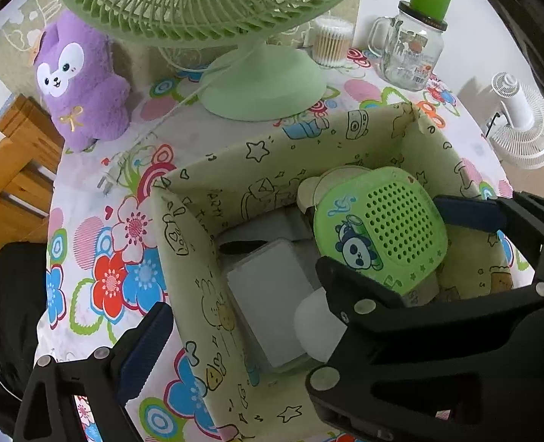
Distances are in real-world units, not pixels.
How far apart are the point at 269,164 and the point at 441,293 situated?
173mm

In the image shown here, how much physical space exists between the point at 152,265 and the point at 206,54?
0.33 m

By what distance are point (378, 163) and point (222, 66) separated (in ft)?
0.77

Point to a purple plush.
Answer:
(78, 81)

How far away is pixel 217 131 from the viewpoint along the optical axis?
0.25 metres

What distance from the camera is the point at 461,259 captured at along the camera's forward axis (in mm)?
132

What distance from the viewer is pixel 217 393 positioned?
0.270 feet

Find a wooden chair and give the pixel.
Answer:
[6,187]

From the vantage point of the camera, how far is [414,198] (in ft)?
0.42

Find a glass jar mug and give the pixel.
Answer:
[412, 50]

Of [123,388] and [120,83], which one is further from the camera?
[120,83]

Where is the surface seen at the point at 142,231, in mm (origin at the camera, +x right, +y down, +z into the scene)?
(-132, 9, 212)

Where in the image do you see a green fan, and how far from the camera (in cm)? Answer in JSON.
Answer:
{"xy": [264, 84], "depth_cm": 25.0}

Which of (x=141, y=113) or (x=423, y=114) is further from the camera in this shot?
(x=141, y=113)

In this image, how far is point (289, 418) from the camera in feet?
0.28

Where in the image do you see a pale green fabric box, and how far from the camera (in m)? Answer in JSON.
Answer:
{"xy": [200, 217], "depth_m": 0.159}

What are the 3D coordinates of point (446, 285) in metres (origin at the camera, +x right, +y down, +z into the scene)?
(0.146, 0.049, 0.147)

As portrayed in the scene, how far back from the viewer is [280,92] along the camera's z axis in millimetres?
250

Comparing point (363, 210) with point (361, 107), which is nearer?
point (363, 210)

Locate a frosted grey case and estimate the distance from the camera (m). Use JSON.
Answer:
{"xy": [272, 301], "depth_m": 0.149}

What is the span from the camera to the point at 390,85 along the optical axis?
0.28 meters

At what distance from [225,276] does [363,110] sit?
0.483 ft

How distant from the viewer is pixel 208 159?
0.12 m
